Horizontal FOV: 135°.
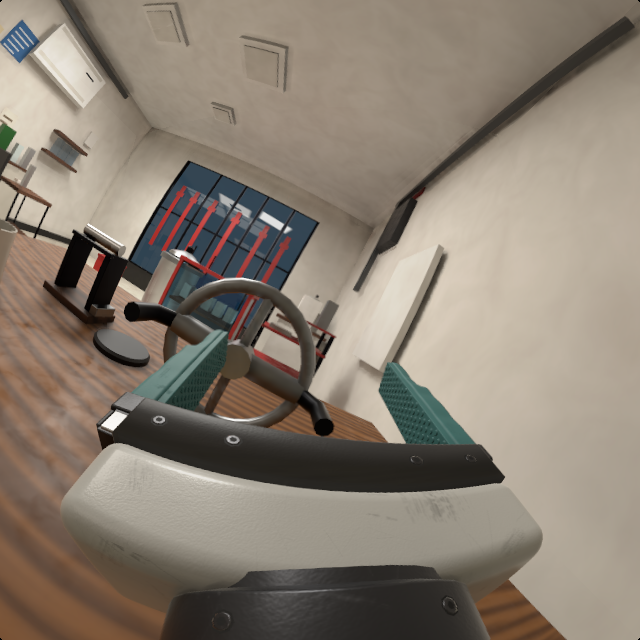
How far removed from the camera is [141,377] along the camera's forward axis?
0.322 meters

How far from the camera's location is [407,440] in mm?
130

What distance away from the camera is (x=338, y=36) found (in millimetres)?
1393

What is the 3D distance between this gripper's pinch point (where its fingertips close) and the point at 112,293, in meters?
0.446

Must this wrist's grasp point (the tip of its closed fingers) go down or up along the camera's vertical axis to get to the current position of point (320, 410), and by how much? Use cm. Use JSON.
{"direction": "down", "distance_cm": 4.3}

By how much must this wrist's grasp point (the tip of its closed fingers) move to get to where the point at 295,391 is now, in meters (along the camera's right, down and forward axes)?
(-0.013, 0.035, 0.057)

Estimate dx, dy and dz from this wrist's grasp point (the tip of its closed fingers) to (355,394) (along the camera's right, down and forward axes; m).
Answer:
(0.267, 0.511, 1.730)

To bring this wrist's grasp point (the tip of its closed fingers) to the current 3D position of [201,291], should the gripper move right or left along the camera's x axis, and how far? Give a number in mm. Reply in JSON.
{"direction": "left", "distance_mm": 99}

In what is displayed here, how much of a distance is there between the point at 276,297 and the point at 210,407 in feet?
0.403

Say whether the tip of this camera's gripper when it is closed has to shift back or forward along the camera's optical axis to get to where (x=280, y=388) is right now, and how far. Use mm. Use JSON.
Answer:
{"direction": "forward", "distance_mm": 55}

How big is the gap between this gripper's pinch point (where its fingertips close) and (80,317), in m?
0.425

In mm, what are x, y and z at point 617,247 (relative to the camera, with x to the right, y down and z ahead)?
(890, -217, 435)

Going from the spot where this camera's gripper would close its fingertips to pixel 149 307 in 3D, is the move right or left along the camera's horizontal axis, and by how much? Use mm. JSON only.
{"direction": "left", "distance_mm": 130}

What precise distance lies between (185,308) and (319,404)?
149mm

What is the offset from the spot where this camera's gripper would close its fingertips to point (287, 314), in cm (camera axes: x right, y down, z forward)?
(-2.0, -3.5, 6.0)

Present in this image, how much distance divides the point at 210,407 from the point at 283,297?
0.415ft

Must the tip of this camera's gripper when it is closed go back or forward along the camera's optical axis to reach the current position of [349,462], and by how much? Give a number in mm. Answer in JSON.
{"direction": "back", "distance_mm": 120}

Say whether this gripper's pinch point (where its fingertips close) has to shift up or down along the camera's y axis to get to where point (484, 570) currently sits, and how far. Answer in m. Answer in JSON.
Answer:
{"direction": "down", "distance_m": 0.022}

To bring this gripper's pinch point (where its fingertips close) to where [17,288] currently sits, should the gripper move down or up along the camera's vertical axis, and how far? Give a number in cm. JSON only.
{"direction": "up", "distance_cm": 8.2}

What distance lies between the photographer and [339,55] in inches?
63.51
